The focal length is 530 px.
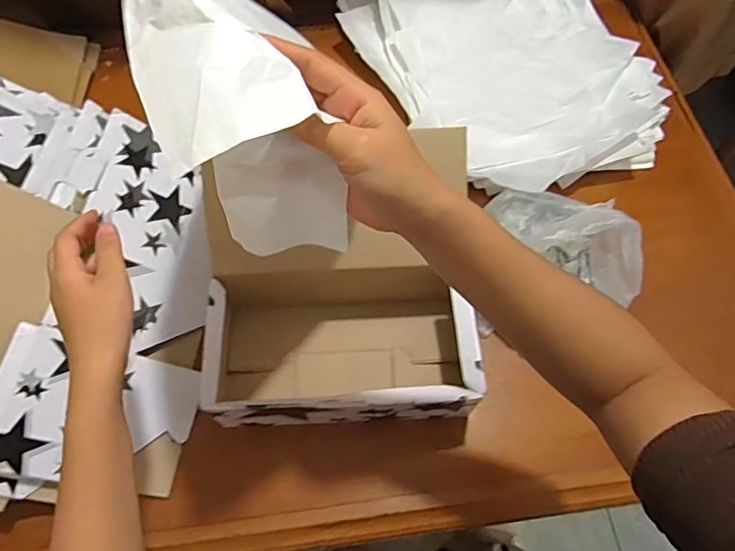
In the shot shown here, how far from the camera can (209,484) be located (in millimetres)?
574

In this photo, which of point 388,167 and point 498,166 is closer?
point 388,167

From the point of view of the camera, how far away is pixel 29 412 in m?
0.516

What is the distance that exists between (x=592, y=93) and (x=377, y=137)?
598 mm

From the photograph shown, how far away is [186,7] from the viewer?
0.272 metres

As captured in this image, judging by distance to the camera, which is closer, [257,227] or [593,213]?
[257,227]

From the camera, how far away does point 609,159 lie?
0.736 metres

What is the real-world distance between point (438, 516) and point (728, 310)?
1.416 ft

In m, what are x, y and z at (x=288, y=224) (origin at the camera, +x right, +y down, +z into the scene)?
(-0.052, -0.033, 0.344)

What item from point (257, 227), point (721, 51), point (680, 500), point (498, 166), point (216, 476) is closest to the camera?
point (680, 500)

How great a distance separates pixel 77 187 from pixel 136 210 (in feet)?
0.221

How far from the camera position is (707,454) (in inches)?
11.26

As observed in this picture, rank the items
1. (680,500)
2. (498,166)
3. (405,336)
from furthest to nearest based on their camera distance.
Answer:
(498,166) > (405,336) > (680,500)

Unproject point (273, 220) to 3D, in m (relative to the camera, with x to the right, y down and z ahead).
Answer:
(-0.061, -0.036, 0.342)

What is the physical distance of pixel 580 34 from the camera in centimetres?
79.1

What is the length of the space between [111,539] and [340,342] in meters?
0.343

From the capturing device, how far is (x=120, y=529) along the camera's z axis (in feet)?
1.134

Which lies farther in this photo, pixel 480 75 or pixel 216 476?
pixel 480 75

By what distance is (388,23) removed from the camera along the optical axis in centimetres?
80.7

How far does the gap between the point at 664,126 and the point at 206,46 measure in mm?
720

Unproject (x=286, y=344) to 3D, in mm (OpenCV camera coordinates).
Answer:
(-99, 83, 641)

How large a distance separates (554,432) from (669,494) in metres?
0.296

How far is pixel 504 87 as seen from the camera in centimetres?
78.5
